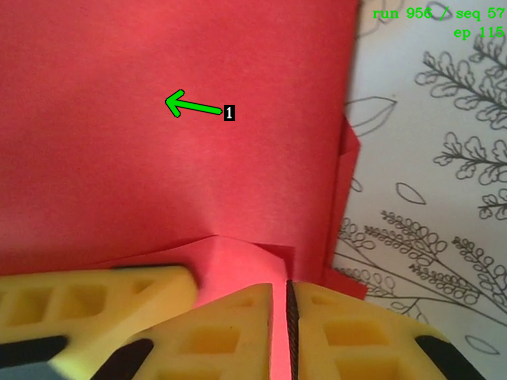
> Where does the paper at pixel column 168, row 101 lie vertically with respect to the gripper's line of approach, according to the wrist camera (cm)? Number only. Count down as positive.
-4.8
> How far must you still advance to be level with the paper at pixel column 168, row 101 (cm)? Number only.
2.0
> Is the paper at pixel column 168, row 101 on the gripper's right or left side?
left
